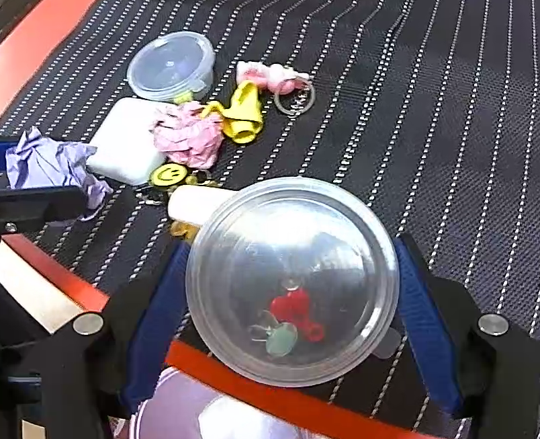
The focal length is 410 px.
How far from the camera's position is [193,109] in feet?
0.740

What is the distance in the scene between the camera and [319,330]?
11.4 cm

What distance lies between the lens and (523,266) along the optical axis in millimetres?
180

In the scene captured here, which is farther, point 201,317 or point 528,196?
point 528,196

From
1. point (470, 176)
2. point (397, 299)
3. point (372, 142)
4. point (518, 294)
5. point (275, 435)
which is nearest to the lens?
point (397, 299)

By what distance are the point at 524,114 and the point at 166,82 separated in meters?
0.229

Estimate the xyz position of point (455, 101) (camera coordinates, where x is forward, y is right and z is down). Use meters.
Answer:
(0.227, 0.114, -0.068)

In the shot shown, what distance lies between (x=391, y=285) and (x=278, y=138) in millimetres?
151

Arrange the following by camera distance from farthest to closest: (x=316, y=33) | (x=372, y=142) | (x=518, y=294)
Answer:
(x=316, y=33) → (x=372, y=142) → (x=518, y=294)

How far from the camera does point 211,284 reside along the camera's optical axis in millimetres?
122

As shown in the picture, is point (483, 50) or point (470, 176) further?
point (483, 50)

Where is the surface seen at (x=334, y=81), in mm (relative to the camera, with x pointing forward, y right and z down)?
(251, 41, -87)

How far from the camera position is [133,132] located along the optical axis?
24.8 cm

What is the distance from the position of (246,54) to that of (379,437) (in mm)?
253

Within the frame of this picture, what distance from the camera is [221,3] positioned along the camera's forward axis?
30.3cm

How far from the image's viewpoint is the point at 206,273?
12.3 cm

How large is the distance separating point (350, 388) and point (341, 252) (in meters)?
0.092

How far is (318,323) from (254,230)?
3.3 centimetres

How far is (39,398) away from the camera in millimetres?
71

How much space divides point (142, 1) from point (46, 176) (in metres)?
0.237

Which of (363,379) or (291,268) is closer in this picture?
(291,268)

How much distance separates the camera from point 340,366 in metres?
0.110

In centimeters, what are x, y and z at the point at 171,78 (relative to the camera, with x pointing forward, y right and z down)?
(25.3, -6.5, -9.0)
